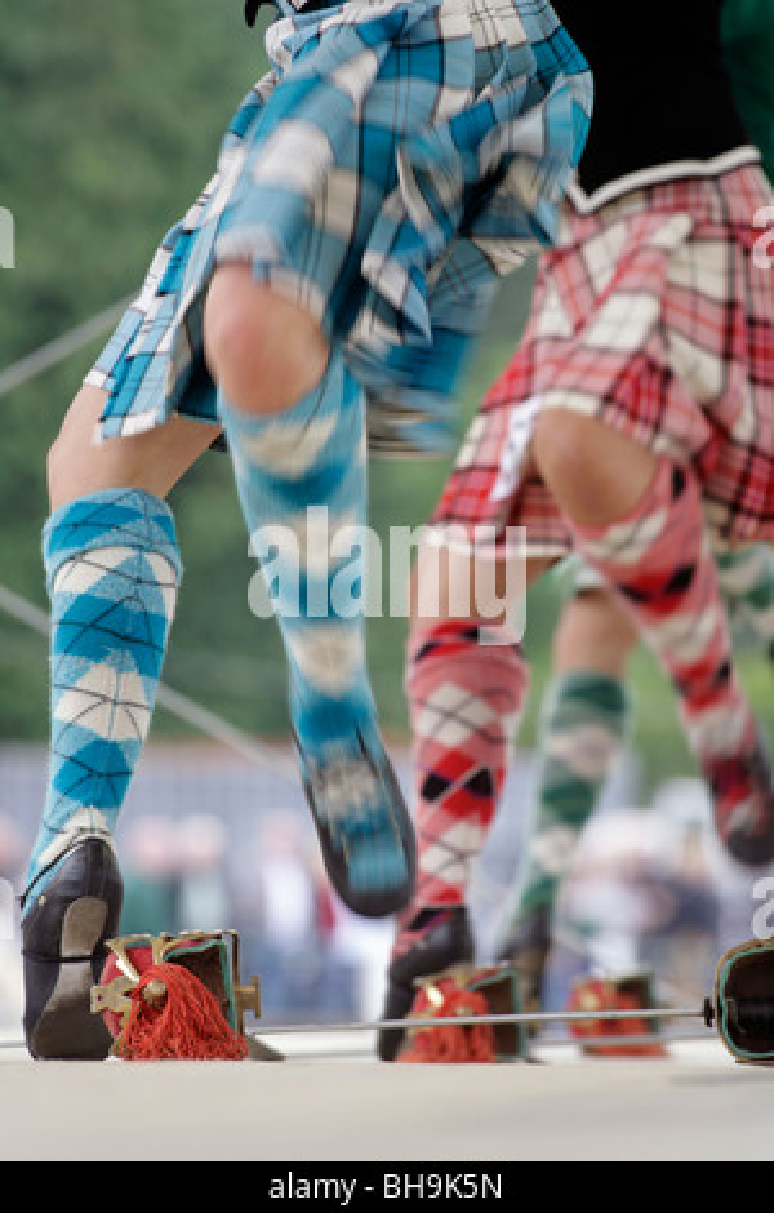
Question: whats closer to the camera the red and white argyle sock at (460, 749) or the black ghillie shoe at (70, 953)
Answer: the black ghillie shoe

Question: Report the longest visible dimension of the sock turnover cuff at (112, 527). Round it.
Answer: 0.1 m

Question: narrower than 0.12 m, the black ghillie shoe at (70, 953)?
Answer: yes

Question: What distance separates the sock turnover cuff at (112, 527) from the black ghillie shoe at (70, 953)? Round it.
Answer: 0.3 m

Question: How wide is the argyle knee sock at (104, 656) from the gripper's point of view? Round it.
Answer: 0.1 m

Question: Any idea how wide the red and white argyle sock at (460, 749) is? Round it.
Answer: 0.1 m

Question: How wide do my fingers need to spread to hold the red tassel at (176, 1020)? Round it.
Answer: 0.1 m

